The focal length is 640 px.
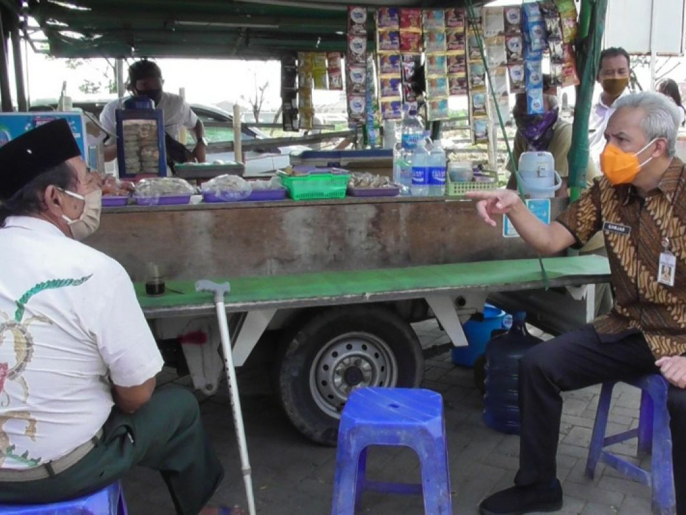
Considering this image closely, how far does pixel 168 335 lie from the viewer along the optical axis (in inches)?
113

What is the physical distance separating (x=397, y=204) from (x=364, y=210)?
0.58 ft

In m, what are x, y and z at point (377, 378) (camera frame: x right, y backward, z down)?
(0.17, -3.18, 0.60)

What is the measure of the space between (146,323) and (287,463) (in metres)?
1.41

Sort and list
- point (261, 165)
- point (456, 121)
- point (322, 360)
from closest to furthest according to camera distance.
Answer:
point (322, 360) → point (456, 121) → point (261, 165)

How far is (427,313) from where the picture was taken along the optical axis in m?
3.36

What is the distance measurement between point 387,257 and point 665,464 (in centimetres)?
152

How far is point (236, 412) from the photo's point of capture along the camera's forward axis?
2341 mm

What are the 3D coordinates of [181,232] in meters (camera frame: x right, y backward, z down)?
(-0.75, -2.96, -0.11)

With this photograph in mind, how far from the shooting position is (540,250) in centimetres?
279

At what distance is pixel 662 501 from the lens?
2505 mm

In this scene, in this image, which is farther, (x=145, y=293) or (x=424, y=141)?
(x=424, y=141)

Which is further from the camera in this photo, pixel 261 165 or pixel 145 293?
pixel 261 165

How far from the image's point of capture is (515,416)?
10.8 ft

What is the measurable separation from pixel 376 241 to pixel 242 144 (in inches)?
187

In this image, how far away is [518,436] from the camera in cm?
329

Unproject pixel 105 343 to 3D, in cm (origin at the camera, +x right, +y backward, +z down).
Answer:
(-65, -175, 23)

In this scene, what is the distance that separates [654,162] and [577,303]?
1.01 metres

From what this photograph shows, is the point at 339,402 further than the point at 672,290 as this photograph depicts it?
Yes

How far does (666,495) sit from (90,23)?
16.1 feet

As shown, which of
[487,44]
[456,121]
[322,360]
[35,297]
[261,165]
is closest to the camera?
[35,297]

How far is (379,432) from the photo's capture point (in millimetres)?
2178

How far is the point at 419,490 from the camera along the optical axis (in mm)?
2526
